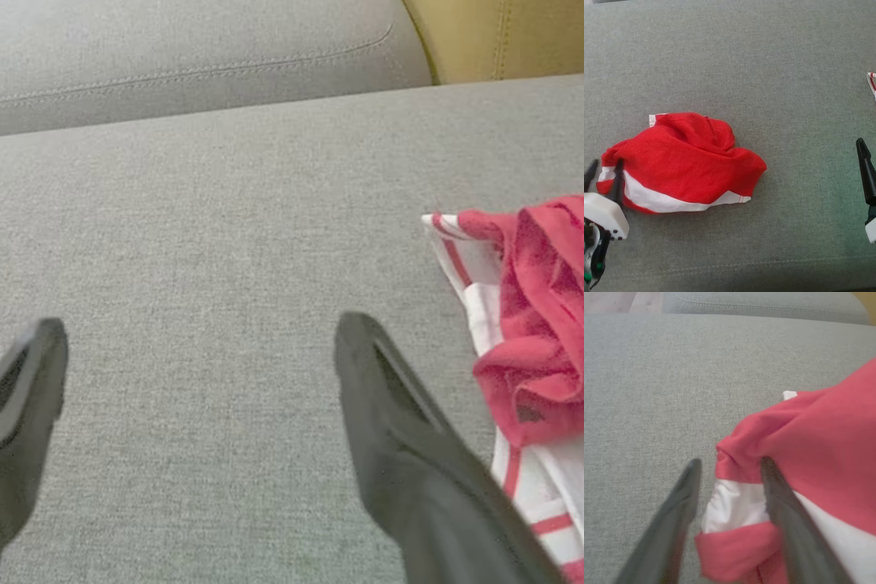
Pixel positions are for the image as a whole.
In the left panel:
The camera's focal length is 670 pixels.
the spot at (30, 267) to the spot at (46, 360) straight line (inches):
9.3
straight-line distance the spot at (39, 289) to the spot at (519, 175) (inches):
9.2
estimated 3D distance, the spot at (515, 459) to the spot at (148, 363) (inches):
5.2
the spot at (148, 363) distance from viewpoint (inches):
10.2
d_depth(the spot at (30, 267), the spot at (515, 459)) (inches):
3.6
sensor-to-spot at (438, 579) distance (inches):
2.9
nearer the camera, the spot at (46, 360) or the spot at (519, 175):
spot at (46, 360)
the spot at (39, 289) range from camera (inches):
11.7
